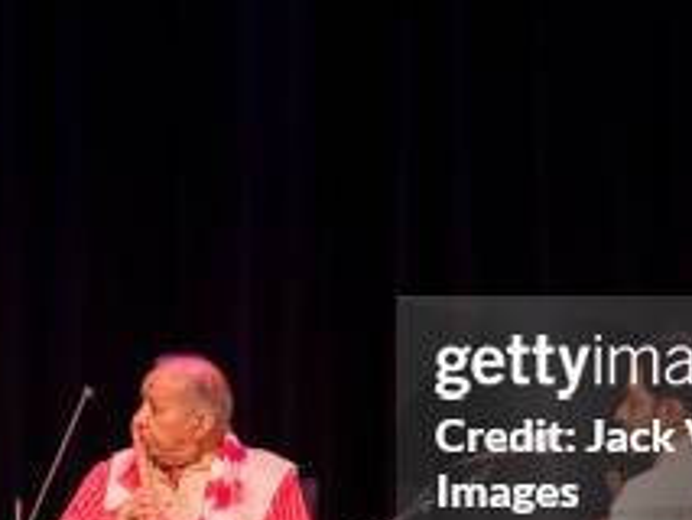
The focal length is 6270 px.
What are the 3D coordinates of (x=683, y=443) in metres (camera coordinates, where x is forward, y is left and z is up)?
(12.95, -0.70, -0.38)

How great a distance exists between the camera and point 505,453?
15075 millimetres

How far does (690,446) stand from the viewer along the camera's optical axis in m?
12.9

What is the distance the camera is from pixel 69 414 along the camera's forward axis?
1559 cm

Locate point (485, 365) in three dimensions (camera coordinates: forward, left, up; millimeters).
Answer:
(15073, -335, -254)

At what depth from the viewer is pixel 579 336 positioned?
1502 cm

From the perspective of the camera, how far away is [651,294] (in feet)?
49.2

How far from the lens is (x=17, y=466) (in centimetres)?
1562

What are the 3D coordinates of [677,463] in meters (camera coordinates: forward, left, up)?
(12.80, -0.68, -0.41)

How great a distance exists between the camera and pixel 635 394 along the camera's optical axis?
14571 mm

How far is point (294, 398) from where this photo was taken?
1524 centimetres

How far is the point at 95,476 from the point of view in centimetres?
1383
